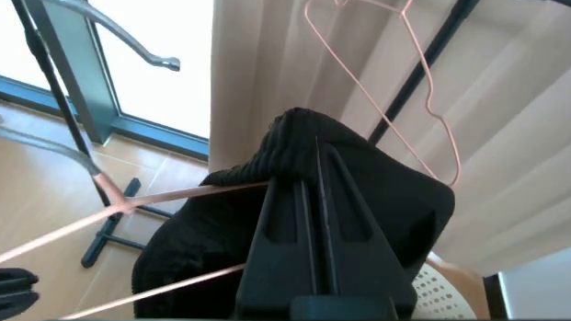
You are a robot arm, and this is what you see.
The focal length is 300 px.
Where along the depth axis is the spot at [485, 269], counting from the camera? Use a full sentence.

The camera sees the spot at [485, 269] at a depth of 1332 mm.

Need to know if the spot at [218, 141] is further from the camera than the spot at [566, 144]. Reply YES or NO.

YES.

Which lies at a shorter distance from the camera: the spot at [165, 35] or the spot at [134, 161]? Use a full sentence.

Of the spot at [165, 35] and the spot at [134, 161], the one in front from the camera's view is the spot at [165, 35].

